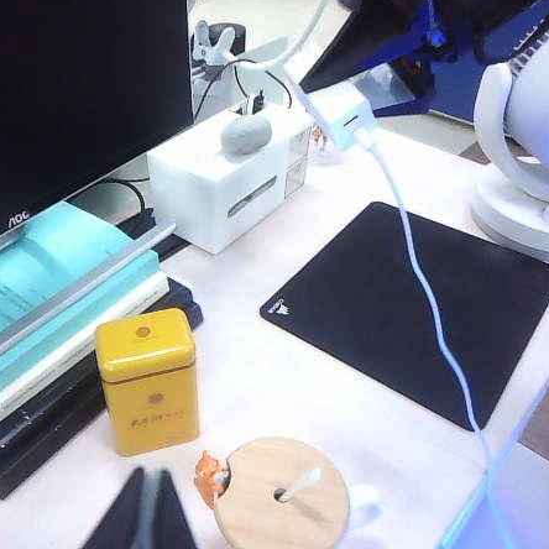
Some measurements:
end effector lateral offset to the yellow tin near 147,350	Left: 0.044 meters
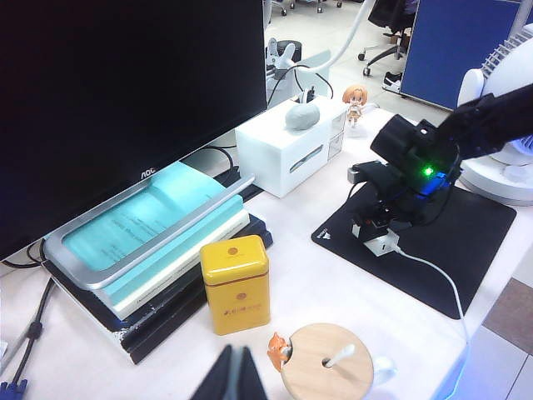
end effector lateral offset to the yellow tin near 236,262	Left: 0.041 meters
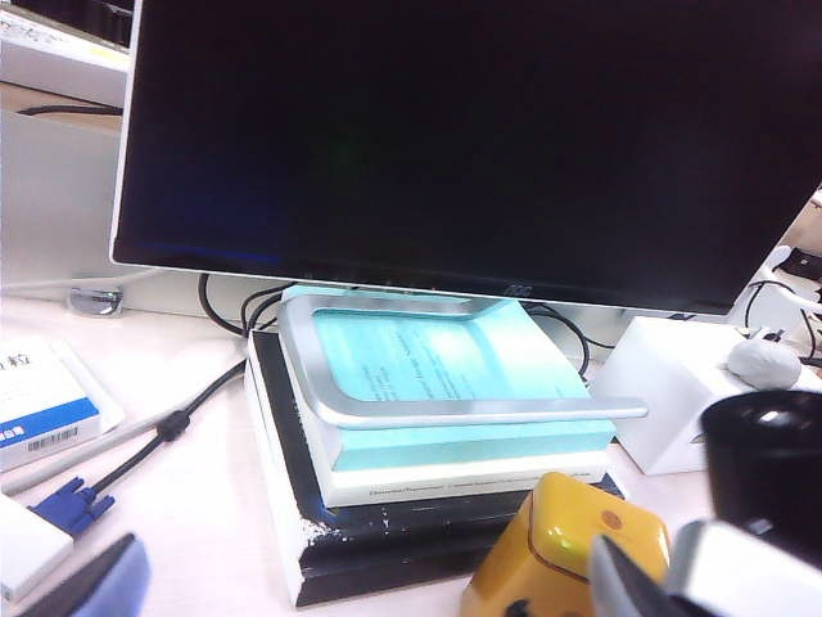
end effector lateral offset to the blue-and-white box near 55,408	Left: 0.247 meters
